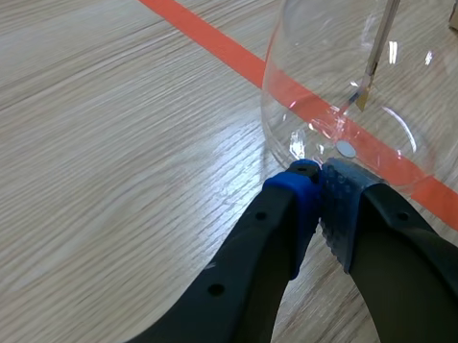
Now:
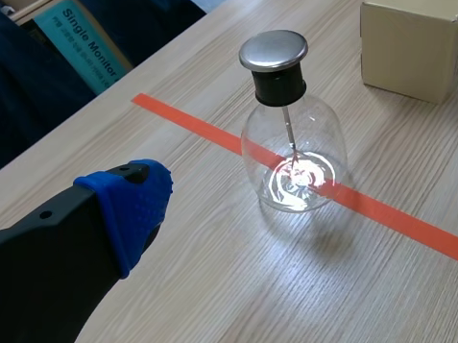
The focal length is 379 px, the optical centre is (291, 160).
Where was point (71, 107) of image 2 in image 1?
out of view
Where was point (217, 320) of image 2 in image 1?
out of view
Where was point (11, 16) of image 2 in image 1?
out of view
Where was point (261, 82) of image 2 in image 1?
out of view
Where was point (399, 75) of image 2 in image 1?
out of view
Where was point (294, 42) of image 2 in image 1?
out of view
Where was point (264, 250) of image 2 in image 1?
hidden
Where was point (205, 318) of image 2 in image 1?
out of view
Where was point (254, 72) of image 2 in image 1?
out of view
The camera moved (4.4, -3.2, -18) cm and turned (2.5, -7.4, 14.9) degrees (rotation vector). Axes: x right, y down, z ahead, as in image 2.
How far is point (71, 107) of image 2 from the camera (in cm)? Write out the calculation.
In image 1: out of view, so can't triangulate
Depth ≈ 55.4 cm
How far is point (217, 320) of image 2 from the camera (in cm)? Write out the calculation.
In image 1: out of view, so can't triangulate
Depth ≈ 30.5 cm
